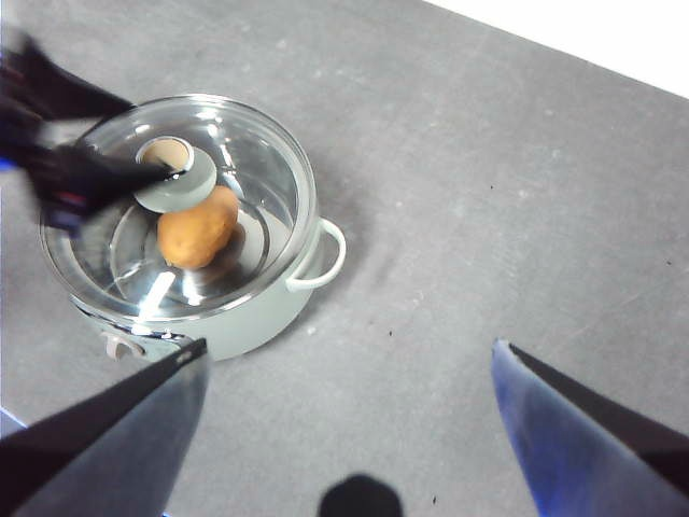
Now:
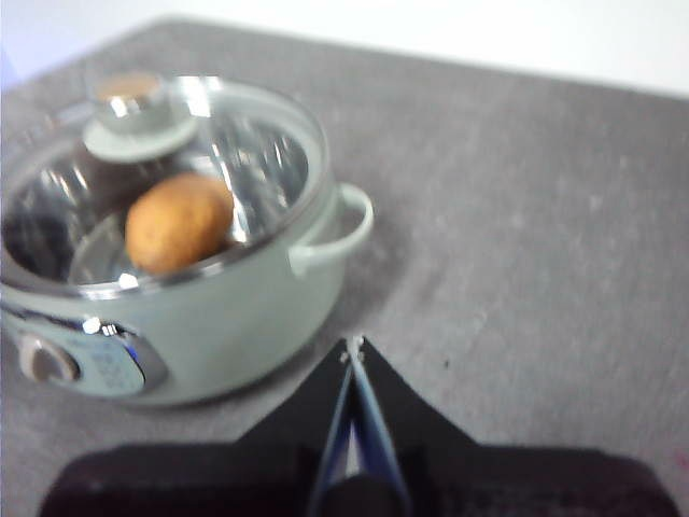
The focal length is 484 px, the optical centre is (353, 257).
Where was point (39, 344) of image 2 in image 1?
[117, 339]
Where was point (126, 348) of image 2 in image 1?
[178, 345]
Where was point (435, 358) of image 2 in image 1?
[383, 327]
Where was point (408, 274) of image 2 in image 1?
[370, 255]
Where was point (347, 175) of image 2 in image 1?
[326, 149]
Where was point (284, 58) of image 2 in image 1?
out of view
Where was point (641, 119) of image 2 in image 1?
[582, 106]
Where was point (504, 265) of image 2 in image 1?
[442, 252]
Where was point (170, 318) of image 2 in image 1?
[208, 329]
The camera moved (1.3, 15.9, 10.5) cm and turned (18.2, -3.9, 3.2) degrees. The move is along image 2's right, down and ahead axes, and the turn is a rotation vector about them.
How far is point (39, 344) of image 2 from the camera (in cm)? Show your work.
Match in image 1: (117, 339)
Lens distortion: small
Without the rotation = (117, 339) rotated by (-18.2, 3.9, -3.2) degrees = (142, 521)
Parallax in y = 521 - 344 = 177 px
Pixels from centre = 521 - 257 = 264 px
Depth = (focal length · move down - pixels from centre · move ahead) / parallax = (484 · 15.9 - 264 · 10.5) / 177 = (7695.6 - 2772) / 177 = 4923.6 / 177 = 27.8 cm
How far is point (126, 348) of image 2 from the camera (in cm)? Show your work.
Match in image 1: (178, 345)
Lens distortion: small
Without the rotation = (178, 345) rotated by (-18.2, 3.9, -3.2) degrees = (206, 526)
Parallax in y = 526 - 348 = 178 px
Pixels from centre = 526 - 257 = 269 px
Depth = (focal length · move down - pixels from centre · move ahead) / parallax = (484 · 15.9 - 269 · 10.5) / 178 = (7695.6 - 2824.5) / 178 = 4871.1 / 178 = 27.4 cm
